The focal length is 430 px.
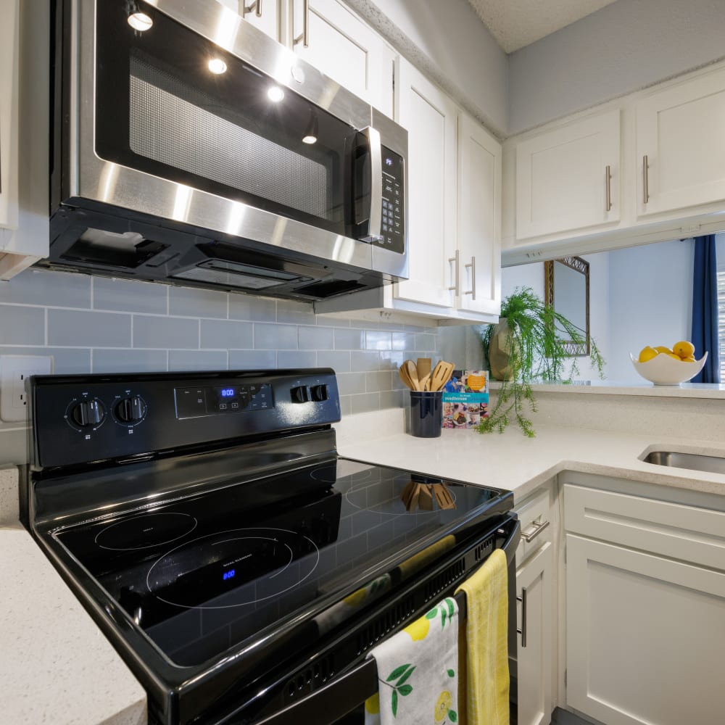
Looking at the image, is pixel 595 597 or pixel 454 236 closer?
pixel 595 597

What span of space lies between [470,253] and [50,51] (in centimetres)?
137

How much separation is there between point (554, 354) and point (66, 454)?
1855 mm

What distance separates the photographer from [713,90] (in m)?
1.50

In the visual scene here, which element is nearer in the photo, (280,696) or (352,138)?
(280,696)

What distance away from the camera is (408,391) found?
1835 mm

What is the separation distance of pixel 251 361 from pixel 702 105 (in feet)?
5.81

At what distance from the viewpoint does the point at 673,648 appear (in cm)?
116

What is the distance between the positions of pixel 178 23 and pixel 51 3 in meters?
0.17

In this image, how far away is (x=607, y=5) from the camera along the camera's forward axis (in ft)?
5.60

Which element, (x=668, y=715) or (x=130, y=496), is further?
(x=668, y=715)

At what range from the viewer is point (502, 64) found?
193cm

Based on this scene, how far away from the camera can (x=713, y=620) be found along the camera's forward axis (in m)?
1.11

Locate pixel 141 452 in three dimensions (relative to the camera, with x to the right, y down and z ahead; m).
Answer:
(-0.46, 0.19, 0.90)

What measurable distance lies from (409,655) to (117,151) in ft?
2.64

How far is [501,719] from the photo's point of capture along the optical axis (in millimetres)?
818

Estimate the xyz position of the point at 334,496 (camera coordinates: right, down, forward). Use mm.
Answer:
(-62, 298, 964)

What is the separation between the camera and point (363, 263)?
1.01m

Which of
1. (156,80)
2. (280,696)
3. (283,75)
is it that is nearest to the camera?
(280,696)

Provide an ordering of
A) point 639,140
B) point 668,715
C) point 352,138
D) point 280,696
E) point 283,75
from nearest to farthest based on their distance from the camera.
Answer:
point 280,696 → point 283,75 → point 352,138 → point 668,715 → point 639,140

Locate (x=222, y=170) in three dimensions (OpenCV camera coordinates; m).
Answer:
(-0.25, -0.34, 0.76)

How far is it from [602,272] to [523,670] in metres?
3.69

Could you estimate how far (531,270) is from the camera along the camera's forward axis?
2.63m
